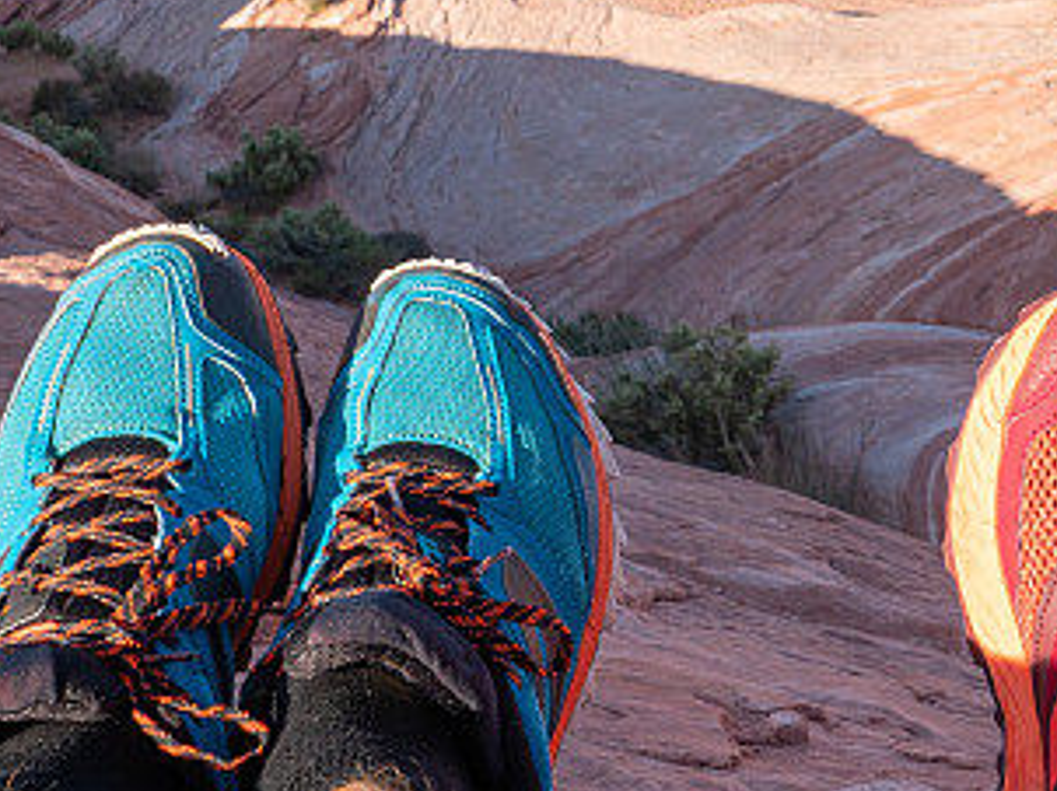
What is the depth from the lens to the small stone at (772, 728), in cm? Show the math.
Edge pixels: (722, 725), (812, 725)
Real span parallel to the image plane ≈ 16.0 cm
Span in the image = 812 - 722 = 90 px
Focal length ≈ 1600 px
Depth = focal length · real span / span in the image = 1600 · 16.0 / 90 = 284.4 cm
